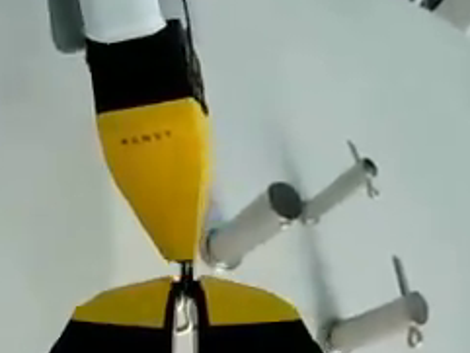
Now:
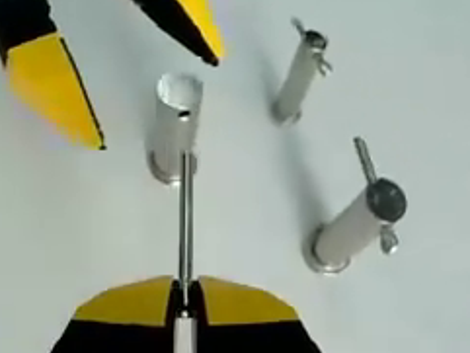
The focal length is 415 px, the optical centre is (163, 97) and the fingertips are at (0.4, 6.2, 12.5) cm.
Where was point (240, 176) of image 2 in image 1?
[273, 266]
